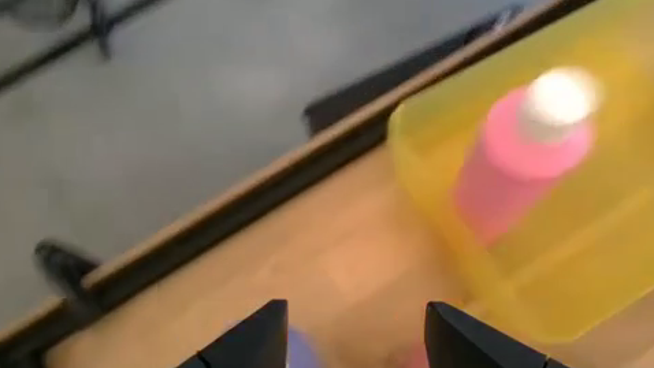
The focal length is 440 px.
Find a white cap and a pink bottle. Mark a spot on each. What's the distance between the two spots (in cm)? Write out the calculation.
White cap: pixel (561, 101), depth ~ 19.3 cm
Pink bottle: pixel (537, 133), depth ~ 20.3 cm
Offset across the image ~ 1.3 cm
Depth offset = 20.3 - 19.3 = 1.0 cm
Distance = sqrt(offset across the image**2 + depth offset**2) = sqrt(1.3**2 + 1.0**2) = 1.6 cm
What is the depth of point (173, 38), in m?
1.470
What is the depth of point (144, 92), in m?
1.412
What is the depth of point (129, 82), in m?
1.427
